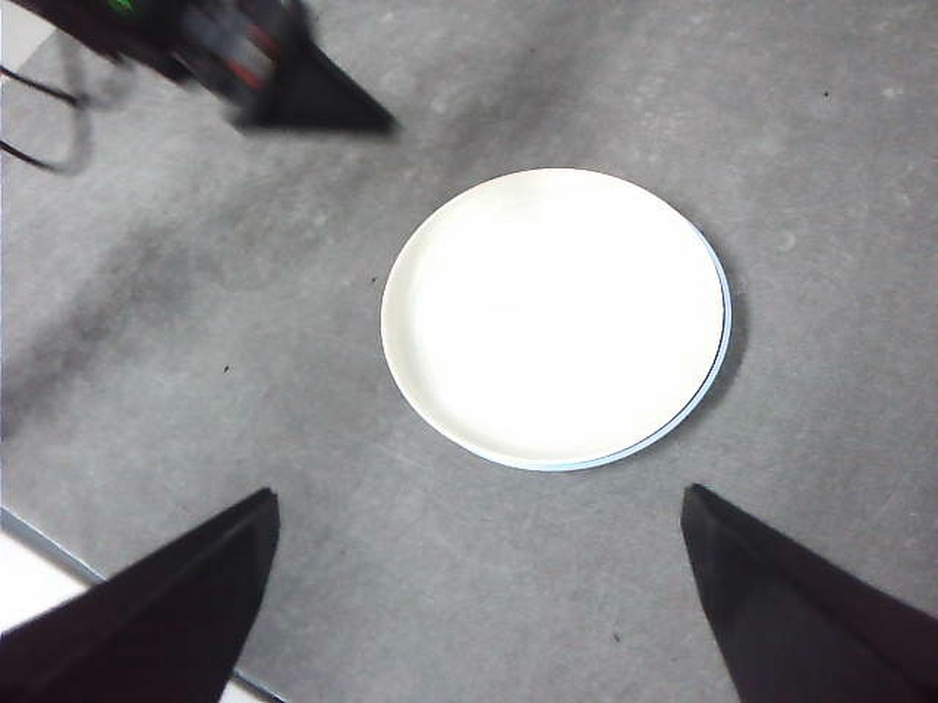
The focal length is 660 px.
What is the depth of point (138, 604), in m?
0.082
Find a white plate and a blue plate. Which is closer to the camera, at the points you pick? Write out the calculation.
White plate: pixel (553, 317), depth: about 42.3 cm
Blue plate: pixel (717, 343), depth: about 37.2 cm
Depths: 37.2 < 42.3
Answer: blue plate
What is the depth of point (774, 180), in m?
0.437
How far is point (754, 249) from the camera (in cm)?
41.7
